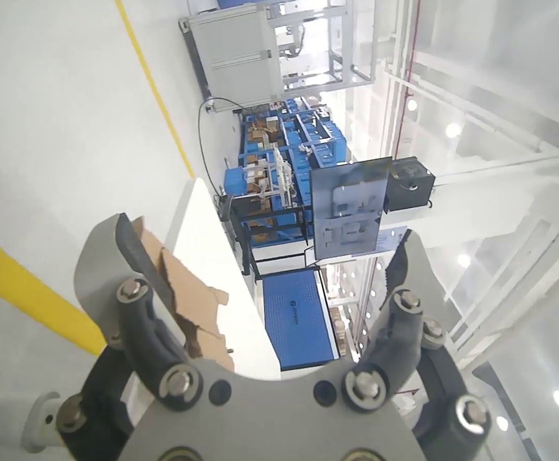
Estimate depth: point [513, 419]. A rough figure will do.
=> Its depth is about 13 ft.
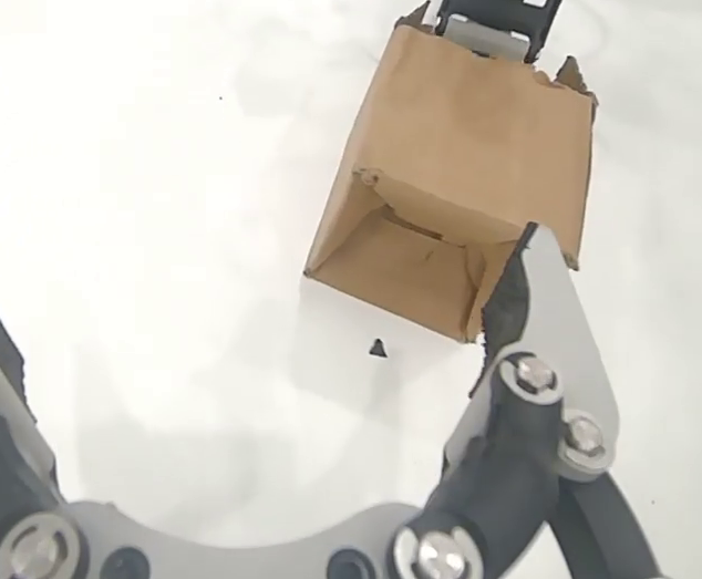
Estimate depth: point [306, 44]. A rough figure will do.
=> Its depth is about 1 ft.
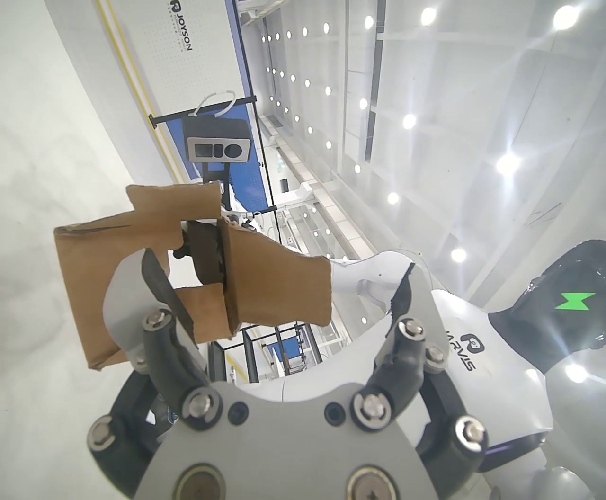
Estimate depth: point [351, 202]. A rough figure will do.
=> Its depth is about 21 ft.
